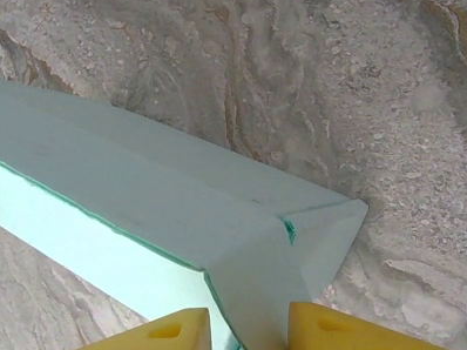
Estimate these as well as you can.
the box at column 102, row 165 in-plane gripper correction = 38 mm left / 18 mm up
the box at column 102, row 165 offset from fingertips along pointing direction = 37 mm
